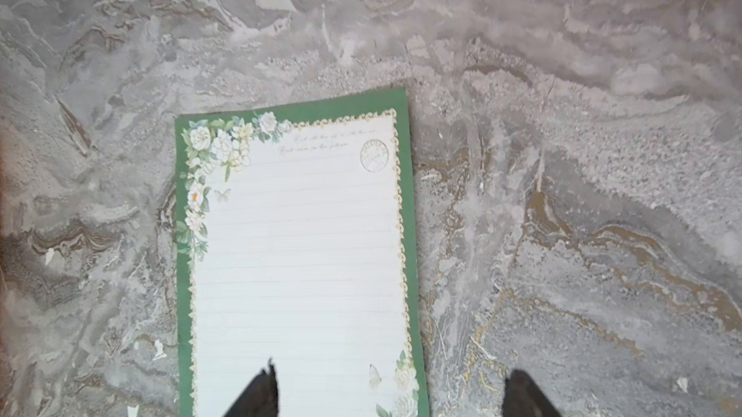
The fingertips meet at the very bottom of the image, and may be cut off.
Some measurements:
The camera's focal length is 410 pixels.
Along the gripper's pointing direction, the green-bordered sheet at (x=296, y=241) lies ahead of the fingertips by 0.15 metres.
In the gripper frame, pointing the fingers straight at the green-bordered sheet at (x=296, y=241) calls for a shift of 0.06 metres to the left and 0.07 metres down.
